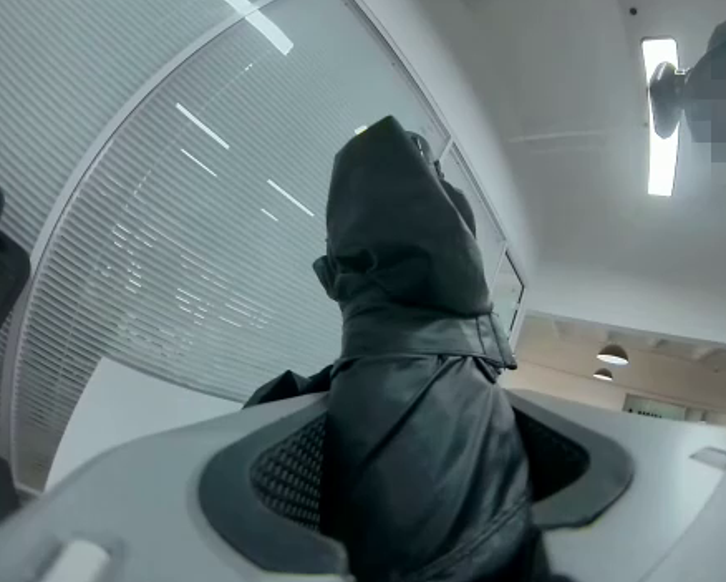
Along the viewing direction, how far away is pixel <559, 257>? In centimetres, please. 250.3
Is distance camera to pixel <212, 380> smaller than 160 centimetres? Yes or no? yes
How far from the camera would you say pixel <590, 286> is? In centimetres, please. 208.8
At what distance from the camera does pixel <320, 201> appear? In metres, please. 0.922
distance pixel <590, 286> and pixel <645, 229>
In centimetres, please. 87.5
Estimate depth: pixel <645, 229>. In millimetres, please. 1500
